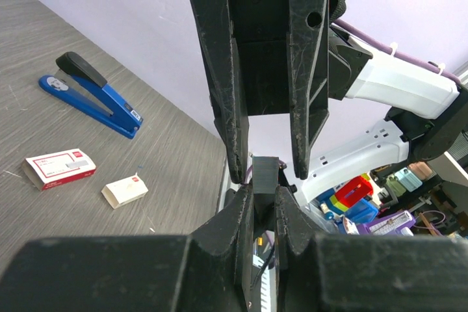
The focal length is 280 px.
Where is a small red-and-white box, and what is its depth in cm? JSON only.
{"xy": [53, 169], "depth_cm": 33.0}
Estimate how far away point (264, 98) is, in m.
0.192
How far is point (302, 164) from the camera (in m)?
0.130
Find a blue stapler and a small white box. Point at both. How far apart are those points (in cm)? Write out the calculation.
Blue stapler: at (88, 81), depth ≈ 42.0 cm
Small white box: at (126, 190), depth ≈ 38.6 cm
Offset across the image ≈ 17.7 cm
Depth offset = 42.0 − 38.6 = 3.4 cm
Total distance = √(offset across the image² + depth offset²) = √(17.7² + 3.4²) = 18.0 cm
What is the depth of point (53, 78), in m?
0.426
